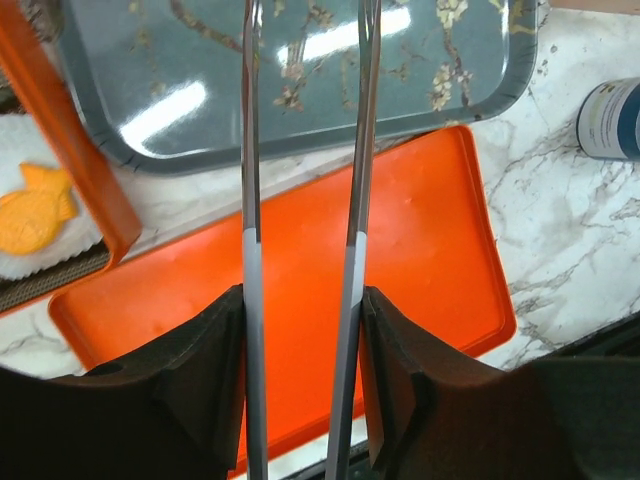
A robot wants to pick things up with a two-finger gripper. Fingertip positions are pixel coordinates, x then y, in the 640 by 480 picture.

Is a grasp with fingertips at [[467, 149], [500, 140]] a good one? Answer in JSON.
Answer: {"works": false, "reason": "off_balance"}

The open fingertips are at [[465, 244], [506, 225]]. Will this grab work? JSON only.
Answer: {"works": true}

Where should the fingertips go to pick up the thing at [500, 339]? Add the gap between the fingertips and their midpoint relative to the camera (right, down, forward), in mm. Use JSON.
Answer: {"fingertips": [[472, 247], [503, 239]], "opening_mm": 30, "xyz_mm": [138, -1, 329]}

